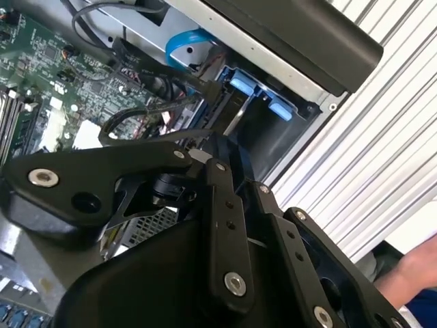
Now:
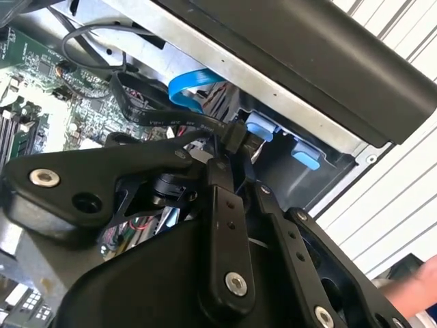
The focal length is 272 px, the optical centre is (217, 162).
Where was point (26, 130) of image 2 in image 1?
[30, 110]
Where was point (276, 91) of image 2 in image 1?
[253, 45]
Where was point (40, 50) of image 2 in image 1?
[48, 35]
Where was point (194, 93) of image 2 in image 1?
[187, 66]
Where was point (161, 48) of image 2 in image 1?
[159, 25]
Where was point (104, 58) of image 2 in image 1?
[105, 44]
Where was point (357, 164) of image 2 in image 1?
[321, 111]
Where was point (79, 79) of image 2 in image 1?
[82, 63]
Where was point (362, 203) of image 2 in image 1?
[341, 187]
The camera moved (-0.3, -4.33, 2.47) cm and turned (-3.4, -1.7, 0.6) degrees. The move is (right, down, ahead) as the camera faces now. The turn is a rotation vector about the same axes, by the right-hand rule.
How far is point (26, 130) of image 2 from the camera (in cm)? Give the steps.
In image 1: (30, 110)
Lens distortion: small
With the camera's turn undone = (30, 110) rotated by (3.4, 1.7, -0.6) degrees = (39, 96)
Parallax in y = 96 - 130 = -34 px
Pixels from centre = 96 - 162 = -66 px
Depth = (focal length * move down - pixels from centre * move ahead) / parallax = (272 * (-4.33) - (-66) * 2.47) / (-34) = (-1177.76 - (-163.02)) / (-34) = -1014.74 / (-34) = 29.8 cm
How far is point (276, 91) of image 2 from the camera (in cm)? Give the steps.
In image 1: (253, 45)
Lens distortion: small
With the camera's turn undone = (253, 45) rotated by (3.4, 1.7, -0.6) degrees = (261, 24)
Parallax in y = 24 - 91 = -67 px
Pixels from centre = 24 - 162 = -138 px
Depth = (focal length * move down - pixels from centre * move ahead) / parallax = (272 * (-4.33) - (-138) * 2.47) / (-67) = (-1177.76 - (-340.86)) / (-67) = -836.9 / (-67) = 12.5 cm
